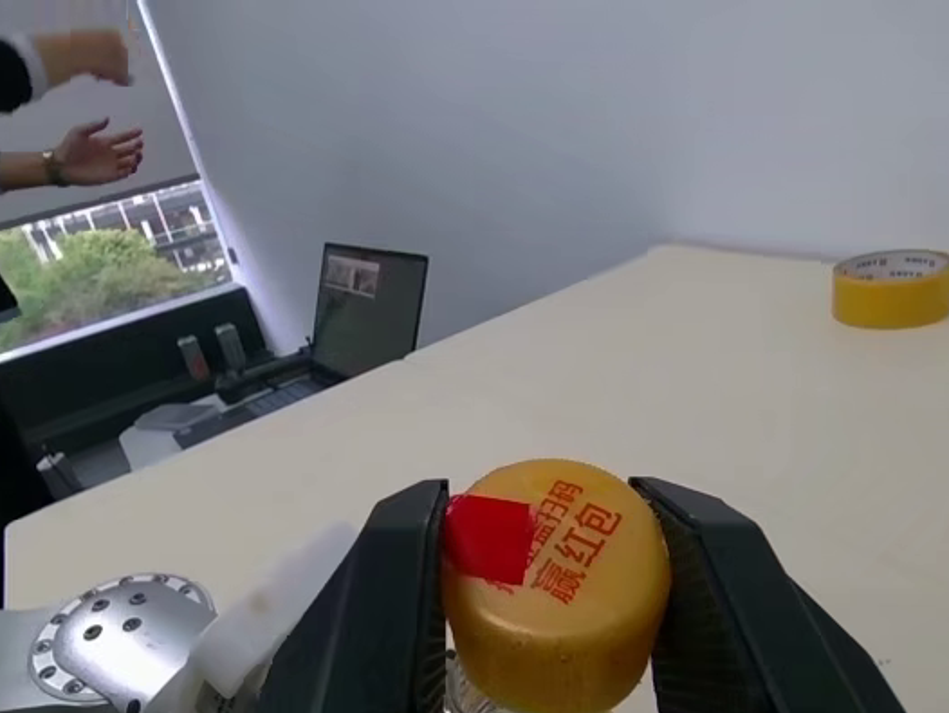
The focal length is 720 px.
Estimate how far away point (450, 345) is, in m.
0.727
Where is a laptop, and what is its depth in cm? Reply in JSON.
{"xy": [372, 289], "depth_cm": 92.4}
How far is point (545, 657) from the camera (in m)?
0.074
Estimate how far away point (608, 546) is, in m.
0.081
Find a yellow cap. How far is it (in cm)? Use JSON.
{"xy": [556, 648], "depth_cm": 7.4}
